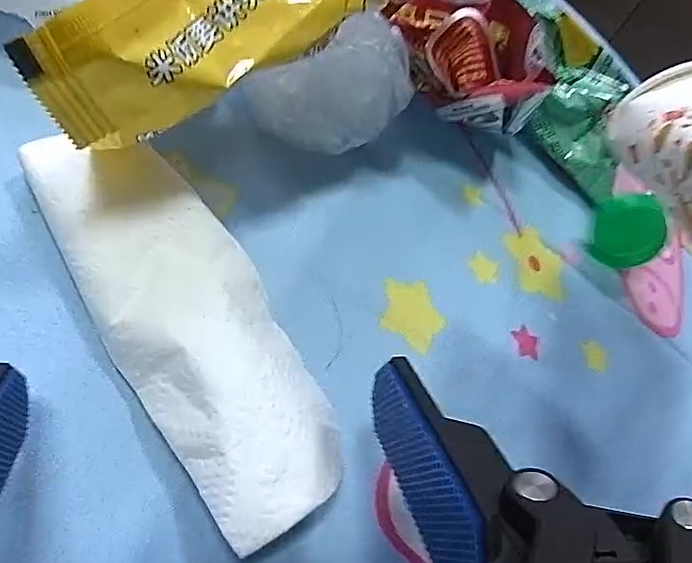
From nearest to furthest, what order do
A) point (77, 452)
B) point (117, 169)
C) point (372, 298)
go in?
point (77, 452) → point (117, 169) → point (372, 298)

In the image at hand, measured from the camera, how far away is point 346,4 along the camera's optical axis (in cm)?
13.6

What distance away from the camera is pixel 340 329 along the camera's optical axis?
0.167 meters

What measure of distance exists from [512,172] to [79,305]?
0.589 ft

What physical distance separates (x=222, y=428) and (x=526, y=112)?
0.528 ft

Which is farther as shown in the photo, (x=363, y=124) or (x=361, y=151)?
(x=361, y=151)

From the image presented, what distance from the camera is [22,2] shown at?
140mm

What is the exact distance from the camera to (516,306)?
0.203 m

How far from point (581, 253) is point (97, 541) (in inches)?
8.23

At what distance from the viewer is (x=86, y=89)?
0.344 ft

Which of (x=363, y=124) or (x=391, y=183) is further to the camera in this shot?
(x=391, y=183)

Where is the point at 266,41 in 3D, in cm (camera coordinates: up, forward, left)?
(5.5, 12.5, 1.7)

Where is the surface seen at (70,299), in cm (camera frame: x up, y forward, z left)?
(-0.6, 13.5, 6.9)

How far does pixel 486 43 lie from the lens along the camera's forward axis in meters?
0.216

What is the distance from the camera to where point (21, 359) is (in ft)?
0.402

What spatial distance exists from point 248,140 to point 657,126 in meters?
0.125

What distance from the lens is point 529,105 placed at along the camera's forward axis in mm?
205

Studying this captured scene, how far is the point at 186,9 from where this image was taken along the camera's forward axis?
11.5 centimetres

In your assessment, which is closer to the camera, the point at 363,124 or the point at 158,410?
the point at 158,410

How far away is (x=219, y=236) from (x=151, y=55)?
51 mm

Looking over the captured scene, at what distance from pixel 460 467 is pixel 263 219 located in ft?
0.350

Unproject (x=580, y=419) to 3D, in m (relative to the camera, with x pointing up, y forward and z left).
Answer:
(-0.050, 0.195, -0.086)

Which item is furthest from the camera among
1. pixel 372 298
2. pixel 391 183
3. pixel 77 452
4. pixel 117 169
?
pixel 391 183
